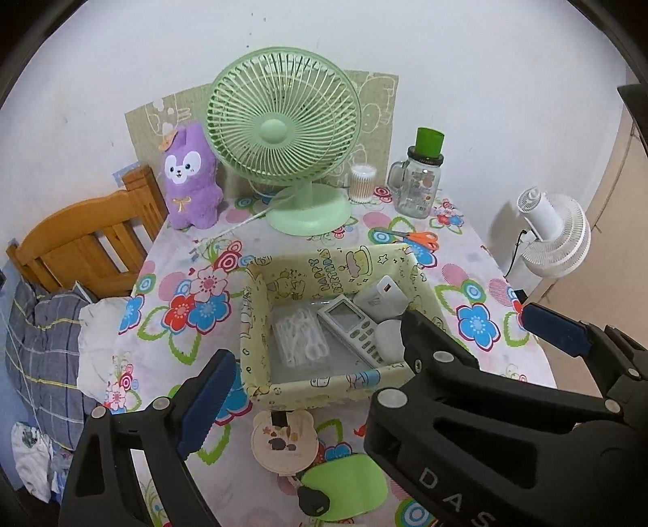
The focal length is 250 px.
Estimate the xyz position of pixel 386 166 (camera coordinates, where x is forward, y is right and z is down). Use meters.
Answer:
(0.544, 0.144, -0.282)

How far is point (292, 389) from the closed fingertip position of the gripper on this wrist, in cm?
7.8

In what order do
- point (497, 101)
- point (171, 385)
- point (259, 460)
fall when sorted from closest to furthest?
point (259, 460) < point (171, 385) < point (497, 101)

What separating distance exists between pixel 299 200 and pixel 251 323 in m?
0.301

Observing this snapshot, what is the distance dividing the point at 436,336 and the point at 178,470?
0.321 ft

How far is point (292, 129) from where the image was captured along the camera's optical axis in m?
0.262

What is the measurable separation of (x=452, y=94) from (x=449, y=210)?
0.290 meters

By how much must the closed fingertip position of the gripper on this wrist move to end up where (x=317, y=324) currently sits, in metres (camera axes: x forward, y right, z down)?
(0.174, -0.011, 0.015)

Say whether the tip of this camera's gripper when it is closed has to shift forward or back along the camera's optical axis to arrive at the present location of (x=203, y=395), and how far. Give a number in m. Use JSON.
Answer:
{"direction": "back", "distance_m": 0.051}

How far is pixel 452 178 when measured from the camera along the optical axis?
22.78 inches

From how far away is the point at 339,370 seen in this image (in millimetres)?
286

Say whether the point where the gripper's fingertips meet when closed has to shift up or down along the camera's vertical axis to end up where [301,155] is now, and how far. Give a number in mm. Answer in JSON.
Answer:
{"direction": "up", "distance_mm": 204}

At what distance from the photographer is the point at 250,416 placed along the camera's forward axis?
9.99 inches

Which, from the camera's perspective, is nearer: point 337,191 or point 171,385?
point 171,385

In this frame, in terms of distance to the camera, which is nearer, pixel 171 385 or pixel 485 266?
pixel 171 385

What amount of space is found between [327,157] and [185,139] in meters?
0.320

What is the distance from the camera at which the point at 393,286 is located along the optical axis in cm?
28.8

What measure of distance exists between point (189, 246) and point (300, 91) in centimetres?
35.7

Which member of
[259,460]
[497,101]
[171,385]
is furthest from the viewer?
[497,101]

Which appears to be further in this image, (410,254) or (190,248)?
(190,248)

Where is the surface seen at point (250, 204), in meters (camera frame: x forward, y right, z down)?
(0.522, -0.172, -0.177)

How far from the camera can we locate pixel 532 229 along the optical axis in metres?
0.531

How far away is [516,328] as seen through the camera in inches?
12.63

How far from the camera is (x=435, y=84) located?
1.239ft

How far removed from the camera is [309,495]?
185 mm

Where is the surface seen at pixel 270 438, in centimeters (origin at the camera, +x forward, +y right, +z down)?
(23.0, -6.2, 16.9)

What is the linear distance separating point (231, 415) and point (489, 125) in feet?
2.652
